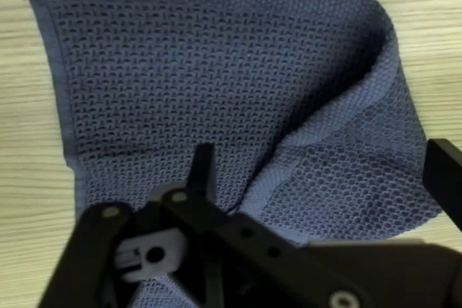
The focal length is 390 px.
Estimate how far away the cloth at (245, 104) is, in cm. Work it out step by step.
Actual span: about 20.8 cm
Opposite edges: (53, 82), (420, 125)
Span in pixels = sqrt((420 - 53)^2 + (125 - 82)^2) = 370 px
Depth = focal length * actual span / span in pixels = 390 * 20.8 / 370 = 21.9 cm
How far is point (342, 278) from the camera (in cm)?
7.4
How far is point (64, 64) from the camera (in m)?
0.20
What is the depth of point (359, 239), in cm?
26.8
